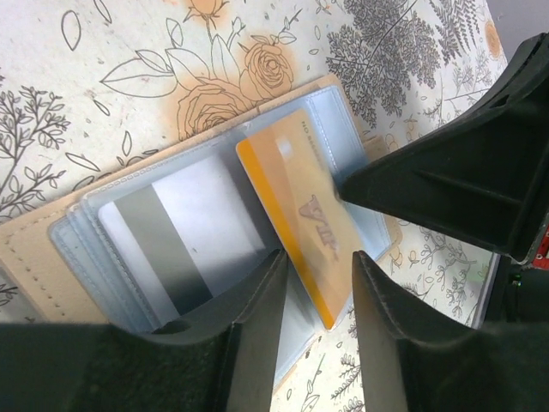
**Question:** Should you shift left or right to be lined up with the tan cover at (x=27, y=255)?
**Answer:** Left.

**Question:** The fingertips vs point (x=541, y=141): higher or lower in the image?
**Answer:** Lower.

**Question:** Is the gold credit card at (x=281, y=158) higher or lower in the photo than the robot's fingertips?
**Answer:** Higher.

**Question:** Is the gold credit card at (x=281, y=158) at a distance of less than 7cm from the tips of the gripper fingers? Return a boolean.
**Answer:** True

